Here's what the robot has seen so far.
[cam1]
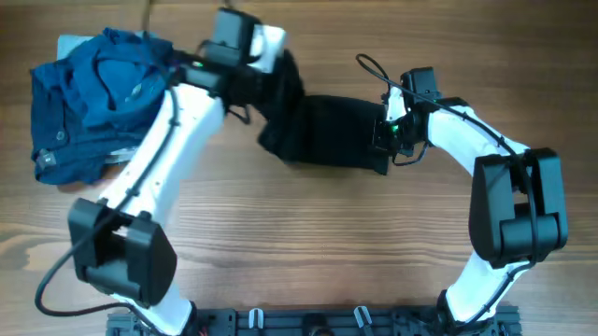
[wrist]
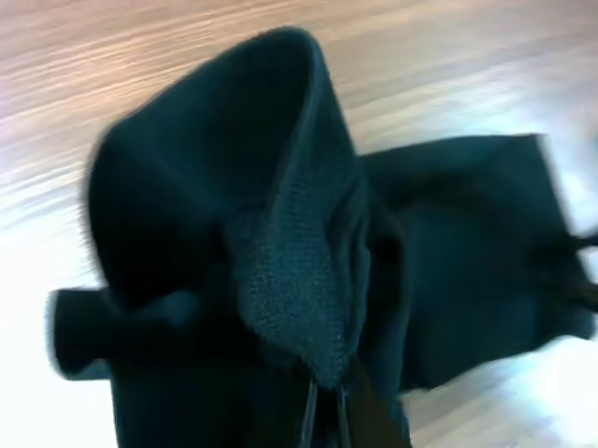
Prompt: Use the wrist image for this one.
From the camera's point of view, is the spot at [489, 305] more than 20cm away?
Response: yes

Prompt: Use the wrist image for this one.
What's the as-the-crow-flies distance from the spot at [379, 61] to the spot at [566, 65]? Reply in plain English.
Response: Straight line: 17.3cm.

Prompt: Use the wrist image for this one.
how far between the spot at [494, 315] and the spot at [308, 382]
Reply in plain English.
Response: It comes to 25.4cm.

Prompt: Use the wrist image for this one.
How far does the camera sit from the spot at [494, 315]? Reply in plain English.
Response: Its depth is about 28.3cm.

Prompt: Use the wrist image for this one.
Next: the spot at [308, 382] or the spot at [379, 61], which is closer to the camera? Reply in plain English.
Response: The spot at [308, 382], it seems.

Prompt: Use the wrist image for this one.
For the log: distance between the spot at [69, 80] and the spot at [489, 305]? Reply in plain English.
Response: Somewhere around 32.0cm.

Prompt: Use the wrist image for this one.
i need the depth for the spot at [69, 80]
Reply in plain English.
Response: Depth: 26.5cm.

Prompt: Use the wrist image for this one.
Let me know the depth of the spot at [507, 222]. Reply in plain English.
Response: The depth is 29.6cm.

